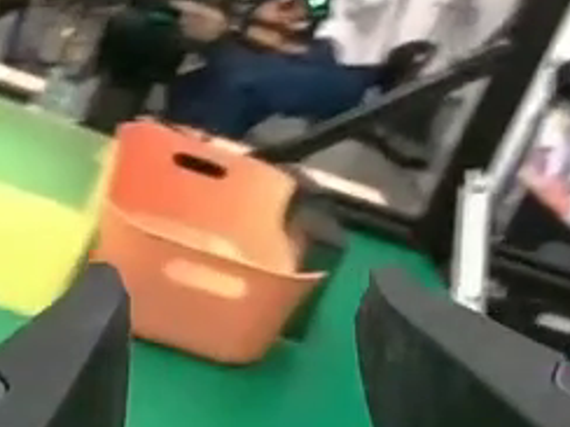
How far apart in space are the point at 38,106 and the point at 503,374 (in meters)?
0.72

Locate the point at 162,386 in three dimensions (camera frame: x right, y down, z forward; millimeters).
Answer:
(-72, 100, 439)

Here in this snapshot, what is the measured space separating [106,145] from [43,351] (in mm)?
539

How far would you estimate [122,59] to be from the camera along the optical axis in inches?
28.34

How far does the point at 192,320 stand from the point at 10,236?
0.12 meters

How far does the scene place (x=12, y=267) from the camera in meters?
0.43

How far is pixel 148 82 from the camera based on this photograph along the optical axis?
73.6cm

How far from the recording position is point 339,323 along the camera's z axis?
1.985 ft

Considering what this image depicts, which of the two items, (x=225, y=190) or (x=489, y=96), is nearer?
(x=225, y=190)

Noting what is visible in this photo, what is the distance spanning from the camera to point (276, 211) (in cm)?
62.7

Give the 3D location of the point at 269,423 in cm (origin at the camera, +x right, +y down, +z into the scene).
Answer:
(-1.1, 12.2, 45.1)

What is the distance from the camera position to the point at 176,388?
44.3 centimetres

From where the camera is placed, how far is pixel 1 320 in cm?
42.9

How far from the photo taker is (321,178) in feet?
2.83

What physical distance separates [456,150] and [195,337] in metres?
0.45

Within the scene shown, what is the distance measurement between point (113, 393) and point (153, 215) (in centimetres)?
55.7

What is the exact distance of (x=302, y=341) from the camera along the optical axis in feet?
1.81

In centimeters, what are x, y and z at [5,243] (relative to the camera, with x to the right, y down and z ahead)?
(-16.2, 1.8, 42.1)

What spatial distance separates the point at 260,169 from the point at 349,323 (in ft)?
0.47
